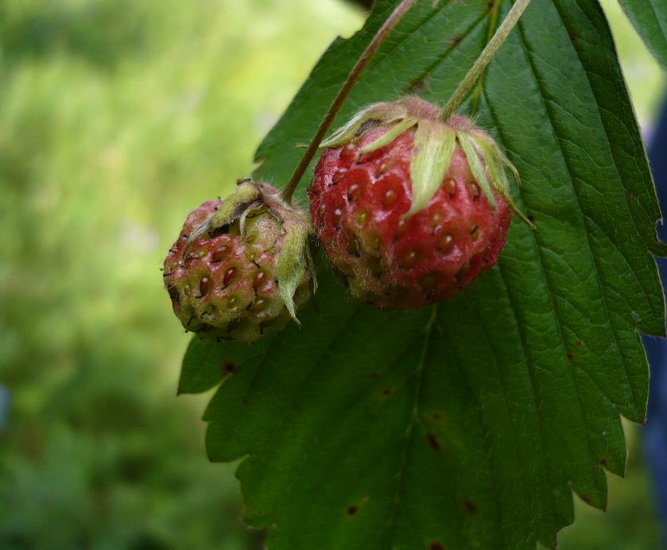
Prompt: How far does the camera sit from point 431,45? [cm]
Response: 10.4 centimetres

Prompt: How far does the camera sit from point 518,371? [cm]
Response: 10.0 centimetres

Prompt: How far does the camera sit from the red strawberry seen at 409,204? [cm]
Response: 8.4 centimetres

Prompt: How far does the camera sit from the green calyx seen at 432,148? [cm]
Response: 8.4 centimetres

Prompt: How far does the camera sit from point 334,338? [cm]
Response: 10.2 centimetres

